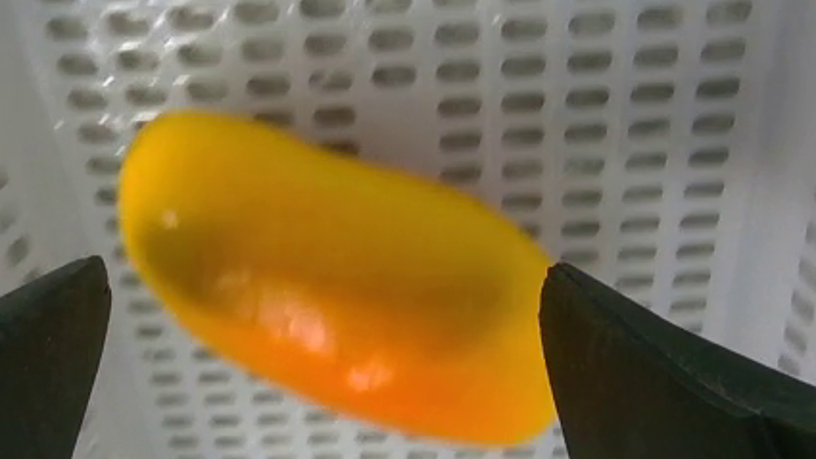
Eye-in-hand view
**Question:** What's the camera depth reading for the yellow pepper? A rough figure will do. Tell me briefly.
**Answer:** Roughly 6 inches.

